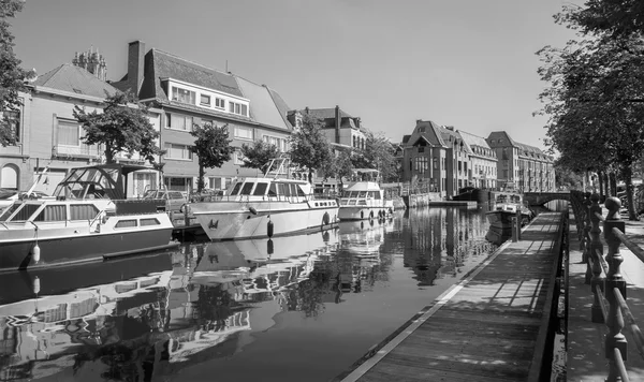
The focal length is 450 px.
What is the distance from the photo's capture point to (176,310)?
1144 centimetres

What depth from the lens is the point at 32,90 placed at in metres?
30.6

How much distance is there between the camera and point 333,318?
10.8 metres

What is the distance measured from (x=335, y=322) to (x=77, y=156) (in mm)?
30051

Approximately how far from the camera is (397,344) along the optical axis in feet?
22.5

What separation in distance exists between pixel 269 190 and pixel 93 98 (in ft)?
55.9

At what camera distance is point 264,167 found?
4112 centimetres

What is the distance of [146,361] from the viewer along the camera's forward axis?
8.04m

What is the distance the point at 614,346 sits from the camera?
3.72 metres

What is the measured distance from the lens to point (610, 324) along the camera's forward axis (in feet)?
12.5

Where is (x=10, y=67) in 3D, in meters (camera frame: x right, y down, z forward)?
(-13.42, -5.34, 19.31)

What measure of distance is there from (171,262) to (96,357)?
1185 centimetres

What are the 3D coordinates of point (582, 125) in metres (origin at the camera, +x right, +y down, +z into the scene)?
(8.40, -2.13, 14.48)

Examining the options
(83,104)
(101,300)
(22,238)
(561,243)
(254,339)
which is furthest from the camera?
(83,104)

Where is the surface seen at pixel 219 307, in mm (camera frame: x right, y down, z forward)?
(-2679, 3044, 11727)

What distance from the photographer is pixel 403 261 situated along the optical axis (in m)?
20.0

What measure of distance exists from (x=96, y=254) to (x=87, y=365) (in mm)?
12686

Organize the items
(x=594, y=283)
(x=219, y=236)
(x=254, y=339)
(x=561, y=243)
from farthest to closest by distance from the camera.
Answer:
(x=219, y=236), (x=561, y=243), (x=254, y=339), (x=594, y=283)

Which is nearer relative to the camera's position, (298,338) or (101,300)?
(298,338)

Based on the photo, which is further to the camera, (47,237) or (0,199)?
(0,199)

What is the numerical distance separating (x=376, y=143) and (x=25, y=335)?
65.5 metres

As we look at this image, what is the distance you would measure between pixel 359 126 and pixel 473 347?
7169 cm
